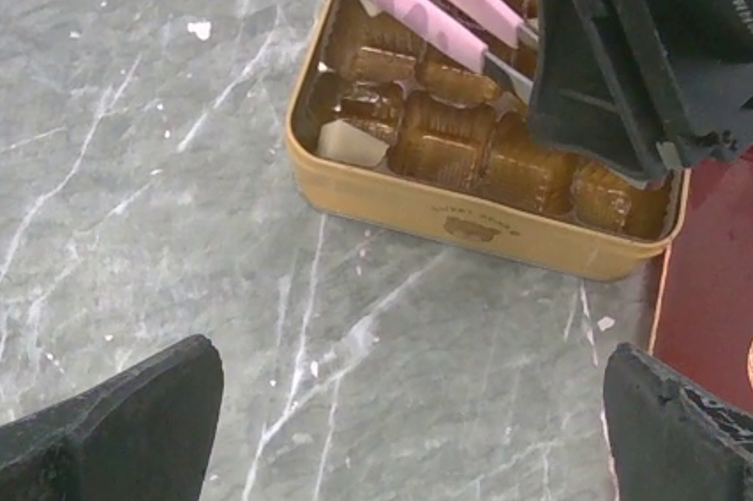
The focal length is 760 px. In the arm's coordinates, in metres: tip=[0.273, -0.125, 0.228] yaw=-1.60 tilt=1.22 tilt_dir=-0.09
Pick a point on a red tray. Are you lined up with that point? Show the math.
Red tray: pixel (752, 297)
Where the gripper would land if lowered vertically: (349, 446)
Gap right in the image ≈ 0.203 m
Gap up in the image ≈ 0.078 m
Image right, in the arm's axes = (cos(yaw), sin(yaw)) = (cos(-1.60), sin(-1.60)) = (-0.029, -1.000)
Image up, in the arm's axes = (-sin(yaw), cos(yaw)) = (1.000, -0.029)
Move = gap right · image right + gap up · image up = 0.203 · (-0.029, -1.000) + 0.078 · (1.000, -0.029) = (0.072, -0.205) m
Goal = tip + move = (0.273, -0.125) + (0.072, -0.205) = (0.345, -0.330) m
Distance to move = √(0.072² + (-0.205)²) = 0.217 m
Lined up (within 0.02 m)? 0.217 ≥ 0.02, so no
